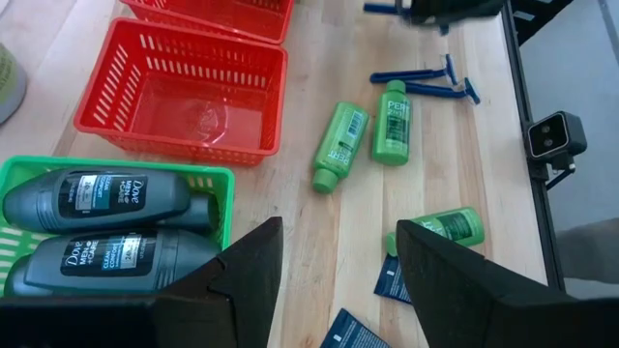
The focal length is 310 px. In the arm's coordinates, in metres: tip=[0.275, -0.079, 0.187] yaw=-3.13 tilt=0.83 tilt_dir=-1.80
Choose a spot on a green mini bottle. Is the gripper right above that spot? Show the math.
Green mini bottle: at (338, 148)
Spot straight below the gripper: (273, 288)
Gap right in the image ≈ 0.052 m
Gap up in the image ≈ 0.124 m
Image right, in the arm's axes = (cos(yaw), sin(yaw)) = (cos(-3.13), sin(-3.13)) = (-1.000, -0.012)
Image up, in the arm's axes = (-sin(yaw), cos(yaw)) = (0.012, -1.000)
Move = gap right × image right + gap up × image up = 0.052 × (-1.000, -0.012) + 0.124 × (0.012, -1.000) = (-0.051, -0.125) m
Goal = tip + move = (0.275, -0.079) + (-0.051, -0.125) = (0.224, -0.204) m
Distance to move = √((-0.051)² + (-0.125)²) = 0.135 m
Lined up (within 0.02 m)? 0.135 ≥ 0.02, so no
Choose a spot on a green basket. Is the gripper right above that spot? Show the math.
Green basket: at (209, 179)
Spot straight below the gripper: (273, 288)
Gap right in the image ≈ -0.060 m
Gap up in the image ≈ 0.073 m
Image right, in the arm's axes = (cos(yaw), sin(yaw)) = (cos(-3.13), sin(-3.13)) = (-1.000, -0.012)
Image up, in the arm's axes = (-sin(yaw), cos(yaw)) = (0.012, -1.000)
Move = gap right × image right + gap up × image up = -0.060 × (-1.000, -0.012) + 0.073 × (0.012, -1.000) = (0.061, -0.072) m
Goal = tip + move = (0.275, -0.079) + (0.061, -0.072) = (0.336, -0.151) m
Distance to move = √(0.061² + (-0.072)²) = 0.094 m
Lined up (within 0.02 m)? 0.094 ≥ 0.02, so no
